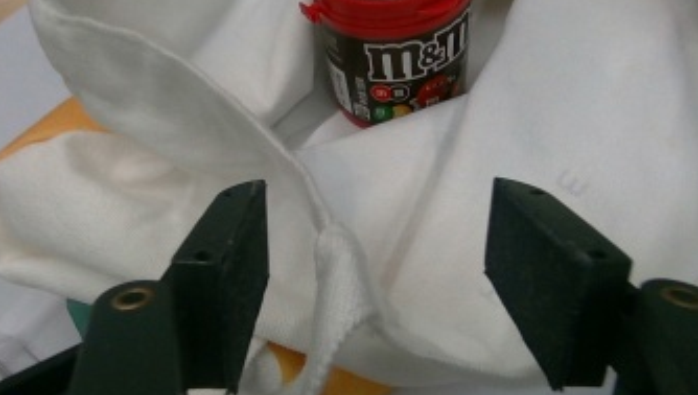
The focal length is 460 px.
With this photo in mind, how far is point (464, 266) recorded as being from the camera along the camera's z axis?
0.503ft

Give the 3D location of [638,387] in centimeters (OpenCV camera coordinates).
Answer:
(4.2, 2.8, 6.7)

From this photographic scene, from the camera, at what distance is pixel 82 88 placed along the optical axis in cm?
13.2

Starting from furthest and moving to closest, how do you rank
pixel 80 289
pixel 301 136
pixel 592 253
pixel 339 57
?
pixel 301 136
pixel 339 57
pixel 80 289
pixel 592 253

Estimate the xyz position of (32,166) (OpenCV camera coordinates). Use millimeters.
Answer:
(-102, -10, 141)

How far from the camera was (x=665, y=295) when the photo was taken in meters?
0.068

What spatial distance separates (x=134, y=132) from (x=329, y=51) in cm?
8.7

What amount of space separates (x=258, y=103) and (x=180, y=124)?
2.42 inches

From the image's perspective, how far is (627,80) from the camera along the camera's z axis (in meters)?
0.171

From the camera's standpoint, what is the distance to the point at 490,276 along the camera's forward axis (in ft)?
0.347

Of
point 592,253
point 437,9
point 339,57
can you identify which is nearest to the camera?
point 592,253

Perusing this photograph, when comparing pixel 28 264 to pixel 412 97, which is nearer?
pixel 28 264

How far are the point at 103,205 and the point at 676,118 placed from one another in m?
0.196

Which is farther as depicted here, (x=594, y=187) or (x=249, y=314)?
(x=594, y=187)

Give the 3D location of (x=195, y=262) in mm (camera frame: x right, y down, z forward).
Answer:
(-23, 10, 68)

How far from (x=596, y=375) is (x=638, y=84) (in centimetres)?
13.4

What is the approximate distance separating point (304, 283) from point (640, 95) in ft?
0.458

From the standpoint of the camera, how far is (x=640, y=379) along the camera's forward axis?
0.066 meters

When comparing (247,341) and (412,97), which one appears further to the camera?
(412,97)

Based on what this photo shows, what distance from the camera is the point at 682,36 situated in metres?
0.180

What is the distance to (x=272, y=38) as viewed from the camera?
203mm

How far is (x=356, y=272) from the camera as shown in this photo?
8.1 cm
